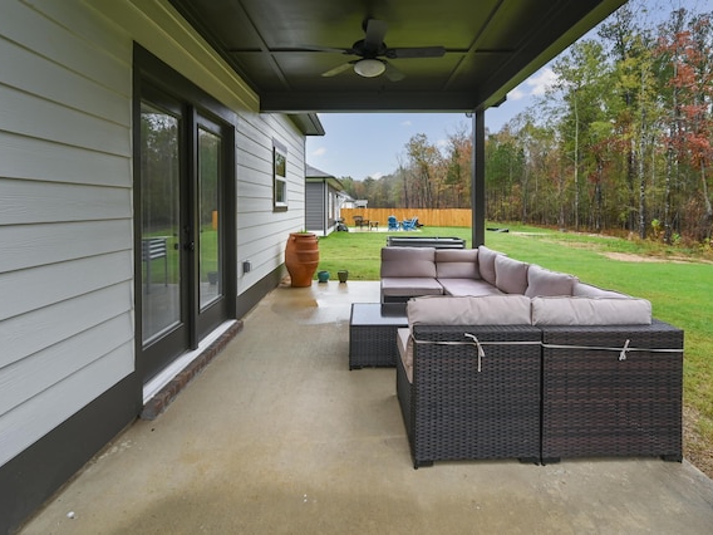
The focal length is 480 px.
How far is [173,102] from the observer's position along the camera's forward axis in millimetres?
3864

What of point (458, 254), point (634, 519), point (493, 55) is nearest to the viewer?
point (634, 519)

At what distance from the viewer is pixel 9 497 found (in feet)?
6.26

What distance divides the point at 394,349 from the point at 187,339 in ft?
5.82

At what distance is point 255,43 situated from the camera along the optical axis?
4.78m

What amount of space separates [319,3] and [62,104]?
7.53 ft

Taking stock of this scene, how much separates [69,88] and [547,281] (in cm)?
343

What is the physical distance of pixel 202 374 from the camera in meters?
3.83

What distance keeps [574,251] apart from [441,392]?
9718 mm

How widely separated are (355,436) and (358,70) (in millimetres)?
3368

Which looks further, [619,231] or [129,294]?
[619,231]

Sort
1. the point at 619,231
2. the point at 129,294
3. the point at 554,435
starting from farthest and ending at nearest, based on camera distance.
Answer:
the point at 619,231
the point at 129,294
the point at 554,435

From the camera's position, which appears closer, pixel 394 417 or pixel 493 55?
pixel 394 417

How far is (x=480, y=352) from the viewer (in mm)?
2324

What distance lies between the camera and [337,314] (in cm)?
609

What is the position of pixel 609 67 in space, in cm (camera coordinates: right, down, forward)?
(490, -388, 921)

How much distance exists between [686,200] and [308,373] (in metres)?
6.95

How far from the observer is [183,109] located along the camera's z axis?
4.07 metres

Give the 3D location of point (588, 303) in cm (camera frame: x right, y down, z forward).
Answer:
(118, 18, 243)

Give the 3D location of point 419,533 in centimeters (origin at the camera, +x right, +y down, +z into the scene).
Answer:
(25, 104, 188)

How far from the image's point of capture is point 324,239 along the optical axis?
704 inches

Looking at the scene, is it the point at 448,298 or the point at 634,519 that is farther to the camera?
the point at 448,298

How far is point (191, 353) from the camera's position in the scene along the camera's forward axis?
408 cm
